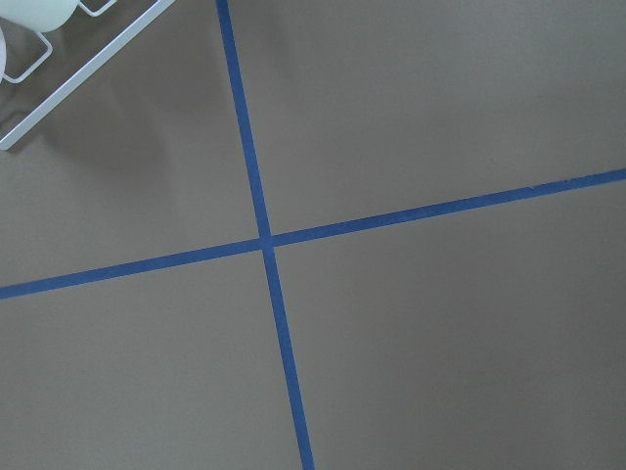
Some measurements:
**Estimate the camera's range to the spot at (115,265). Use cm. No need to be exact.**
39

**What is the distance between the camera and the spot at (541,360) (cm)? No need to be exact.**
39

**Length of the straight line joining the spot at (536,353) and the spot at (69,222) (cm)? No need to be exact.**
42

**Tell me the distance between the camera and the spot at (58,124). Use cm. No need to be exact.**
40

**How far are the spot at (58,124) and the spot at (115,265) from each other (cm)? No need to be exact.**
13

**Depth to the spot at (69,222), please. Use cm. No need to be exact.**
39

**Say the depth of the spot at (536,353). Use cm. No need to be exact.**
39

